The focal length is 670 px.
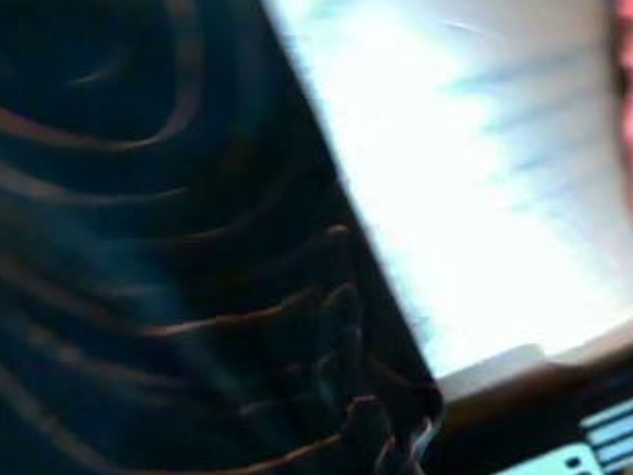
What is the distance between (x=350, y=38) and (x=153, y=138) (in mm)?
58

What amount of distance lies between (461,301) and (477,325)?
0.018 m

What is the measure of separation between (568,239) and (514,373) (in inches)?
2.99

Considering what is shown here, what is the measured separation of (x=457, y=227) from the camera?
0.703 feet

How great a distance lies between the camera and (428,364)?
262 millimetres

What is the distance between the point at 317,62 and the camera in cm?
17.1

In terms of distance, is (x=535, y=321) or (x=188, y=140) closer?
(x=188, y=140)

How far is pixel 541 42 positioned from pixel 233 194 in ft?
0.307

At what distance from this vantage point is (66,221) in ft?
0.631

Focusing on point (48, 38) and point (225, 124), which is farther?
point (225, 124)

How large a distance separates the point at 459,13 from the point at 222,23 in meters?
0.058

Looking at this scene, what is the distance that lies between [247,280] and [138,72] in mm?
71

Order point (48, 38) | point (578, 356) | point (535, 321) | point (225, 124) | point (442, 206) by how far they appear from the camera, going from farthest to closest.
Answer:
point (578, 356), point (535, 321), point (442, 206), point (225, 124), point (48, 38)

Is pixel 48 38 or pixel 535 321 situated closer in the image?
pixel 48 38

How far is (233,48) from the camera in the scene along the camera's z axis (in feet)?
0.546

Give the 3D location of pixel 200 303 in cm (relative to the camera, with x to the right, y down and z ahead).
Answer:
(-3.6, 2.1, 21.1)

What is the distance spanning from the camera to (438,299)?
23.7 cm

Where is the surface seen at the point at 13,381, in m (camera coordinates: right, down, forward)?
(-0.098, 0.047, 0.222)

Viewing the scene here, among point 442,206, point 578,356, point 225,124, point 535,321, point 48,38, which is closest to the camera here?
point 48,38

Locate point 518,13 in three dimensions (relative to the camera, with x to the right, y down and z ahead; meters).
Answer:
(0.052, -0.057, 0.167)

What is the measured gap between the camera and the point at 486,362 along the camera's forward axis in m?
0.267

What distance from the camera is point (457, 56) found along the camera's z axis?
17.4 centimetres

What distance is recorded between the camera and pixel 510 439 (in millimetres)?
292
